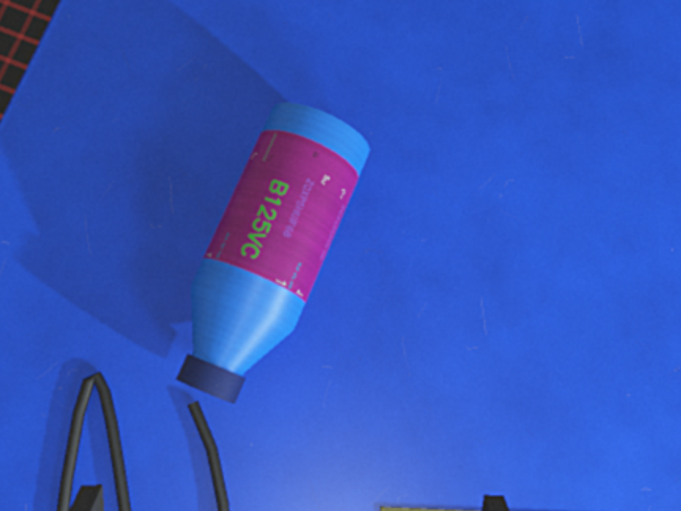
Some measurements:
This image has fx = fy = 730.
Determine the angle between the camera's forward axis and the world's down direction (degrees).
12 degrees

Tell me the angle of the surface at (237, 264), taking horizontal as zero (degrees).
18 degrees

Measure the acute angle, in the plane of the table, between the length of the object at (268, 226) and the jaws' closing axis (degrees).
69 degrees

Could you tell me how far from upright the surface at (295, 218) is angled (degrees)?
73 degrees

